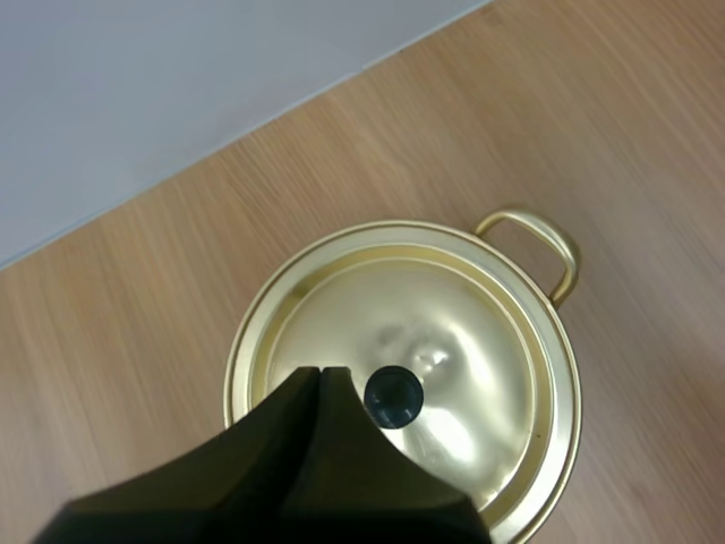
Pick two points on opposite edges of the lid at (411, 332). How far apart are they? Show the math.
True size ≈ 15.7 cm
Opposite edges: (277, 274), (580, 406)
Size in pixels = √((580 − 277)² + (406 − 274)²) = 331 px
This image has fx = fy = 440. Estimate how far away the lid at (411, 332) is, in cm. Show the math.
Depth = focal length × true size / size in pixels = 440 × 15.7 / 331 = 20.9 cm
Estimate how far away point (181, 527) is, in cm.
4.2
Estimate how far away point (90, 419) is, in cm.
29.7
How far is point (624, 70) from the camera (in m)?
0.297
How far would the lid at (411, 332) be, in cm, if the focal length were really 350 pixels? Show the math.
Depth = focal length × true size / size in pixels = 350 × 15.7 / 331 = 16.6 cm
